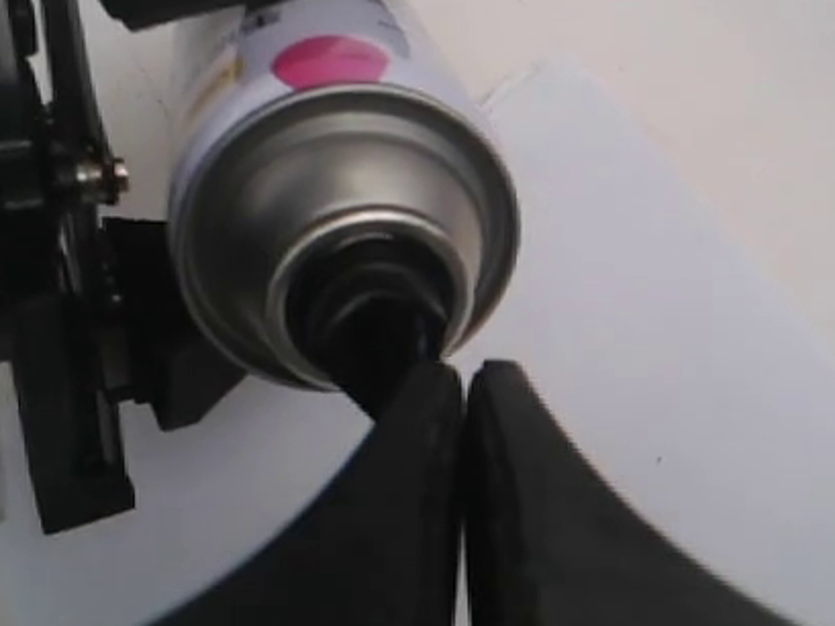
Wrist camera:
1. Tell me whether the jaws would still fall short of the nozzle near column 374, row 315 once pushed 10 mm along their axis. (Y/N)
Y
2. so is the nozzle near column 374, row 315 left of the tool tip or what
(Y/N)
Y
